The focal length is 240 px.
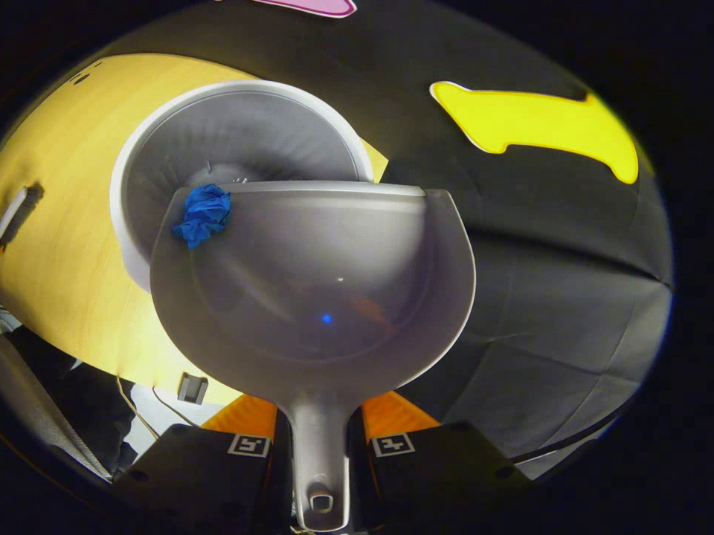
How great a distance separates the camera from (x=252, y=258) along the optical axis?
0.485ft

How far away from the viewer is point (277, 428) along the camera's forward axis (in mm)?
72

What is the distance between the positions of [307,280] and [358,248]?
1.66 inches

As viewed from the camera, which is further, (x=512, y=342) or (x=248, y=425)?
(x=512, y=342)

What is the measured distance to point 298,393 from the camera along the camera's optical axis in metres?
0.101

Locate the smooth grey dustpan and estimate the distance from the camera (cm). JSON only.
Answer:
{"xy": [314, 276], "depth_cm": 15.5}

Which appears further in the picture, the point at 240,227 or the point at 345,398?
the point at 240,227

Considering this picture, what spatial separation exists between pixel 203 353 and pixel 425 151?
45.2 cm

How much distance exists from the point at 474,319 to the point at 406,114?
51.1 centimetres

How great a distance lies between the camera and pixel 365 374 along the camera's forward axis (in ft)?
0.399

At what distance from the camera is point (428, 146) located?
1.155ft

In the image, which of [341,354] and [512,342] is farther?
[512,342]

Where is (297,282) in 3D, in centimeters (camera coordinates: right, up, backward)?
(-3.9, -1.1, -15.3)

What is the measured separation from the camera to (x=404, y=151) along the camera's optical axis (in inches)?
16.35

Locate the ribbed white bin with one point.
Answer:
(239,141)

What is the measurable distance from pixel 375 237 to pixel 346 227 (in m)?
0.021

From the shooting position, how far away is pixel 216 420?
67 millimetres

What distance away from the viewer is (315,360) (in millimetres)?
137

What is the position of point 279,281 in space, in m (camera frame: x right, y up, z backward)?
(-0.051, -0.011, -0.151)
